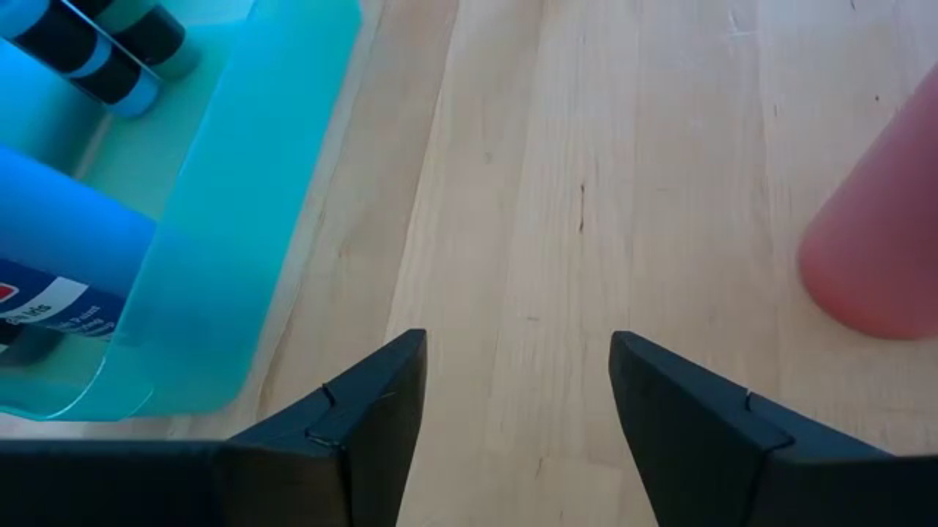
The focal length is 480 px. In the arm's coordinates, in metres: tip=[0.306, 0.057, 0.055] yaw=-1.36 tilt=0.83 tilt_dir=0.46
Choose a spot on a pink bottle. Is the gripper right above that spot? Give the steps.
Pink bottle: pixel (868, 258)
Spot straight below the gripper: (551, 399)
Error right in the picture: about 0.092 m
Error up in the picture: about 0.026 m
Picture right, in the arm's axes = (cos(yaw), sin(yaw)) = (cos(-1.36), sin(-1.36)) = (0.209, -0.978)
Picture up, in the arm's axes = (-sin(yaw), cos(yaw)) = (0.978, 0.209)
Move = error right * picture right + error up * picture up = 0.092 * (0.209, -0.978) + 0.026 * (0.978, 0.209) = (0.045, -0.085) m
New position = tip + move = (0.306, 0.057) + (0.045, -0.085) = (0.351, -0.028) m
Length of the move = sqrt(0.045^2 + (-0.085)^2) = 0.096 m
Lined up (within 0.02 m)? 0.096 >= 0.02, so no
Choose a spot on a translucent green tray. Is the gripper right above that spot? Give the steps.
Translucent green tray: pixel (207, 163)
Spot straight below the gripper: (551, 399)
Error right in the picture: about -0.108 m
Error up in the picture: about 0.077 m
Picture right, in the arm's axes = (cos(yaw), sin(yaw)) = (cos(-1.36), sin(-1.36)) = (0.209, -0.978)
Picture up, in the arm's axes = (-sin(yaw), cos(yaw)) = (0.978, 0.209)
Move = error right * picture right + error up * picture up = -0.108 * (0.209, -0.978) + 0.077 * (0.978, 0.209) = (0.053, 0.122) m
New position = tip + move = (0.306, 0.057) + (0.053, 0.122) = (0.359, 0.179) m
Length of the move = sqrt(0.053^2 + 0.122^2) = 0.133 m
Lined up (within 0.02 m)? 0.133 >= 0.02, so no
